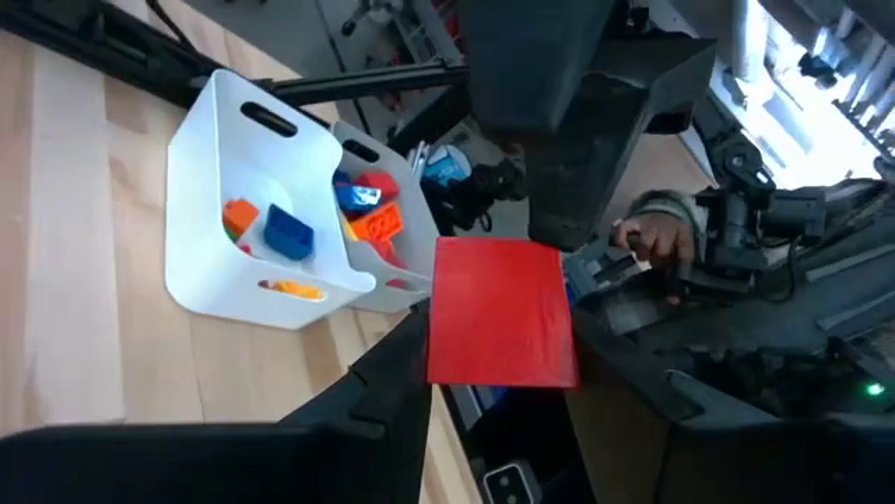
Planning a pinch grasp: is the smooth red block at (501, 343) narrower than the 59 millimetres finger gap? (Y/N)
Y.
